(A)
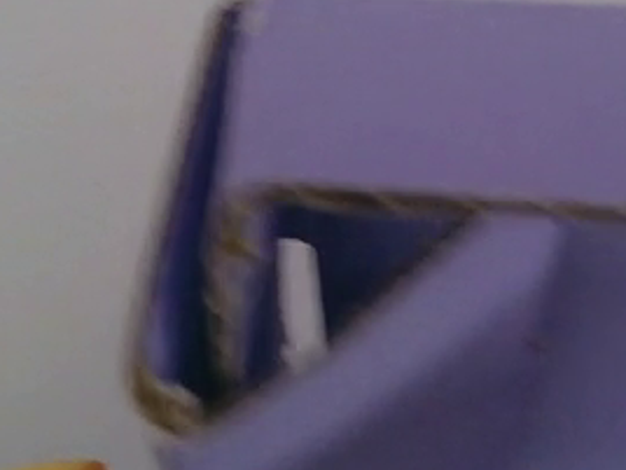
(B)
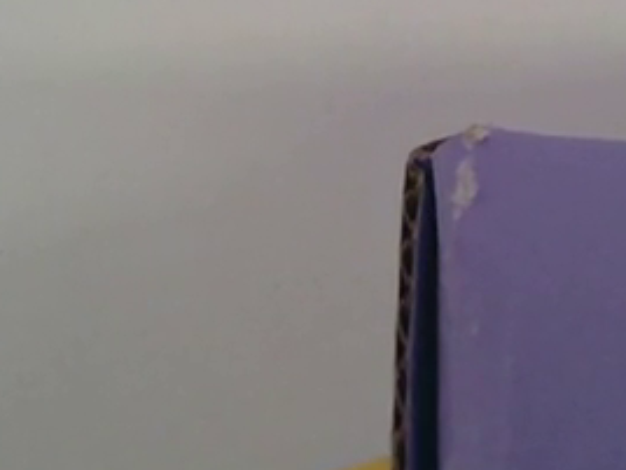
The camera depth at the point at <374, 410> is 14.8 cm.
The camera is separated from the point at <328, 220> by 15.9 cm.
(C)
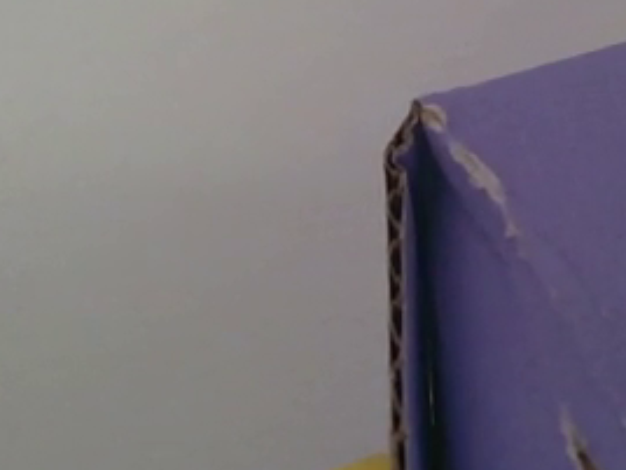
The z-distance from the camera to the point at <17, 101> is 17.6 cm.
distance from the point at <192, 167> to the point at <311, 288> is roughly 3.2 cm
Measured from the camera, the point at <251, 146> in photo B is 16.4 cm away.
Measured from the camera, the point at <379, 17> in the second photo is 17.4 cm away.
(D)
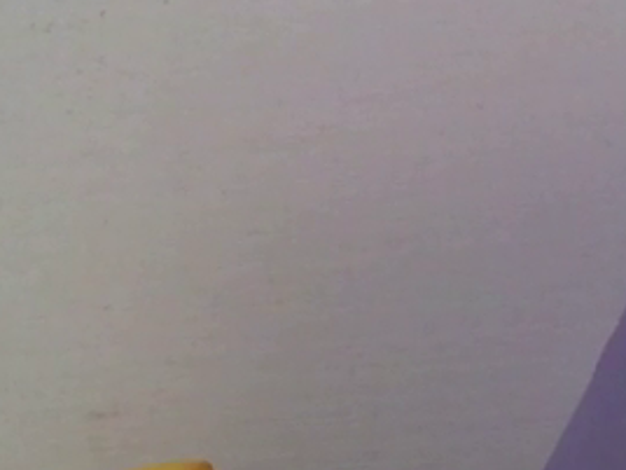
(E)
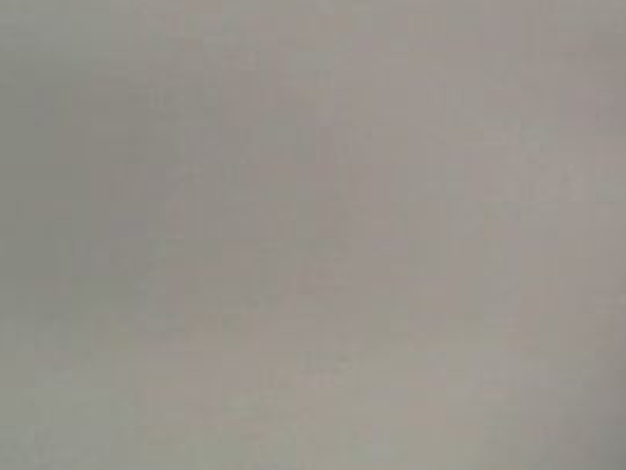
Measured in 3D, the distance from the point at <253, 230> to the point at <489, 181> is 8.8 cm.
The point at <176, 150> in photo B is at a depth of 16.3 cm.
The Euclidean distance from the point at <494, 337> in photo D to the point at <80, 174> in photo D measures 5.8 cm.
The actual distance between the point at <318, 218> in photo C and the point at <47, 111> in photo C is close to 5.4 cm.
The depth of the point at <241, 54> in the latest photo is 29.9 cm.
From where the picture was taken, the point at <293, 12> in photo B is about 17.4 cm away.
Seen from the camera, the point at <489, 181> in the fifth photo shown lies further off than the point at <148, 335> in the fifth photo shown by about 5.4 cm.
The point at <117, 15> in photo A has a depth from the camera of 16.5 cm.
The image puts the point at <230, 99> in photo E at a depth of 29.3 cm.
